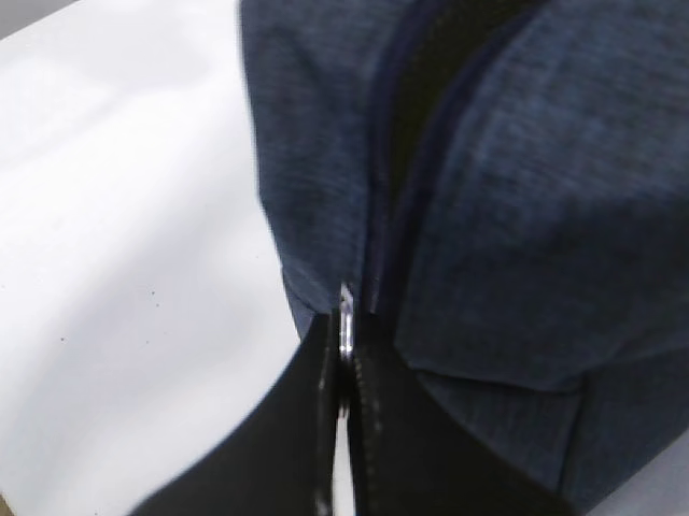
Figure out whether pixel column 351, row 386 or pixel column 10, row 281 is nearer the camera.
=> pixel column 351, row 386
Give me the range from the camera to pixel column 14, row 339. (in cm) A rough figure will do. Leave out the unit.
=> 30
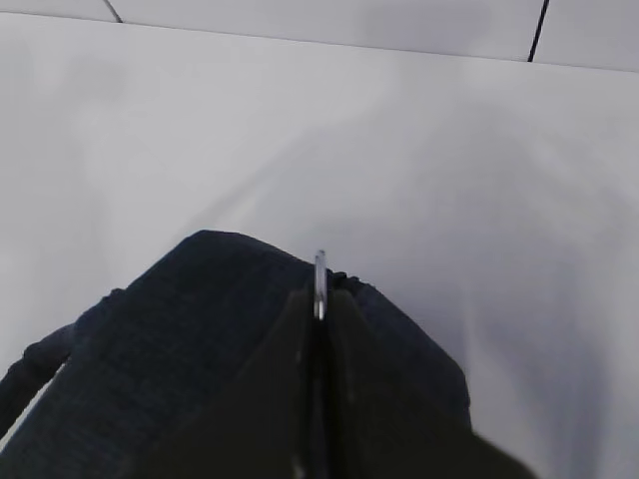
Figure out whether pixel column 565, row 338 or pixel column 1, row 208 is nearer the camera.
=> pixel column 565, row 338
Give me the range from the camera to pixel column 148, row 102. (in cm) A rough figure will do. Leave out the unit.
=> 44
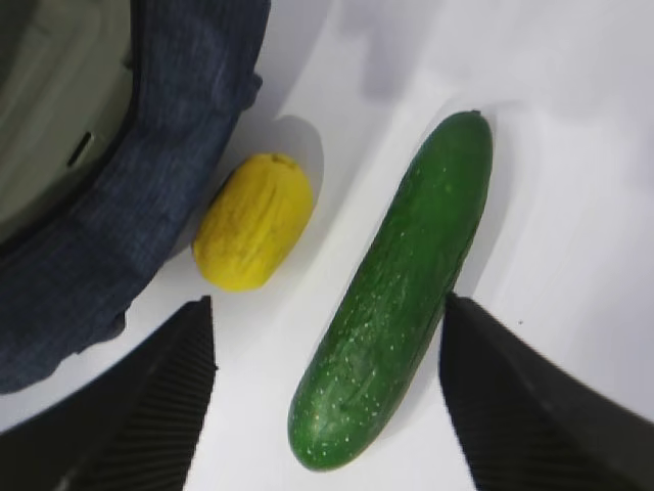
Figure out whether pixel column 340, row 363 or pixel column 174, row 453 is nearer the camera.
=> pixel column 174, row 453
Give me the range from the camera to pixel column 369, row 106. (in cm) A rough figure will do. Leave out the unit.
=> 25
